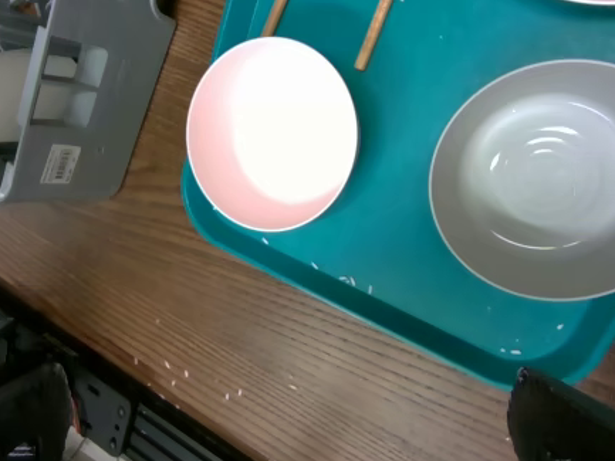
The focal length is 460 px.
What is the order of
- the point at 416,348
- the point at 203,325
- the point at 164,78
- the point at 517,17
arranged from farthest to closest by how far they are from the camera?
the point at 203,325
the point at 164,78
the point at 416,348
the point at 517,17

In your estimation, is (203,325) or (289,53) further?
(203,325)

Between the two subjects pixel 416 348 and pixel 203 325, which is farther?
pixel 203 325

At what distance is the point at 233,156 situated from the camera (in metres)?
0.32

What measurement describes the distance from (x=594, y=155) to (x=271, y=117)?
0.19 metres

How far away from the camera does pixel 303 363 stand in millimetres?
362

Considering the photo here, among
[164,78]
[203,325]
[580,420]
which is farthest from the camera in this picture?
[203,325]

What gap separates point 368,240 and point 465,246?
75mm

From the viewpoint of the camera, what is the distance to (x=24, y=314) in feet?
1.52

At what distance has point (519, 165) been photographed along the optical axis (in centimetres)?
27.4

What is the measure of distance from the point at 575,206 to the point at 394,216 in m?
0.10

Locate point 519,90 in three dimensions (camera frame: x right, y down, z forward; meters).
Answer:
(0.112, -0.075, 0.248)

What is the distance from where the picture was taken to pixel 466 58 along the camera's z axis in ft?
0.92

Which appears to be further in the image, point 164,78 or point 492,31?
point 164,78

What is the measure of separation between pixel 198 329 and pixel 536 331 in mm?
259

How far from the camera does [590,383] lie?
28.6 centimetres

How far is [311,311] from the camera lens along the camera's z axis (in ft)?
1.15

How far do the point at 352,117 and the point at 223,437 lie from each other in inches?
11.90

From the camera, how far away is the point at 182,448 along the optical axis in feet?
1.31

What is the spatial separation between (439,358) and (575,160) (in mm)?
142

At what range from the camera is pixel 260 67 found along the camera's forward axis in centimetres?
29.2

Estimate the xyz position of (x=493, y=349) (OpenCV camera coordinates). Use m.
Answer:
(0.119, 0.077, 0.303)

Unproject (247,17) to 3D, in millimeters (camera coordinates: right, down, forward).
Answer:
(-43, -153, 325)
